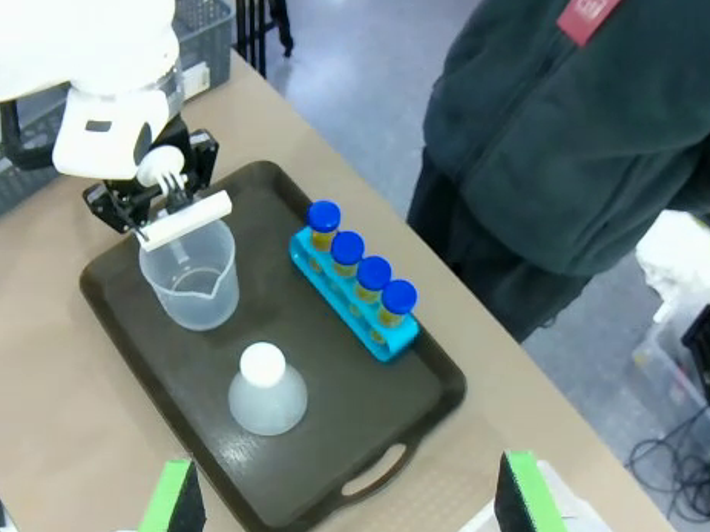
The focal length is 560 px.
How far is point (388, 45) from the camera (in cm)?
208.6
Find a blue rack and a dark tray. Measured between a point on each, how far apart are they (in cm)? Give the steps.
Blue rack: at (382, 339), depth ≈ 58.2 cm
Dark tray: at (281, 483), depth ≈ 56.5 cm
Gap in the image plane ≈ 18.5 cm
Depth gap = 58.2 − 56.5 = 1.7 cm
Total distance = √(gap in the image plane² + depth gap²) = √(18.5² + 1.7²) = 18.6 cm
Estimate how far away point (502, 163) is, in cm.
61.2
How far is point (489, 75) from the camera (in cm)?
58.8
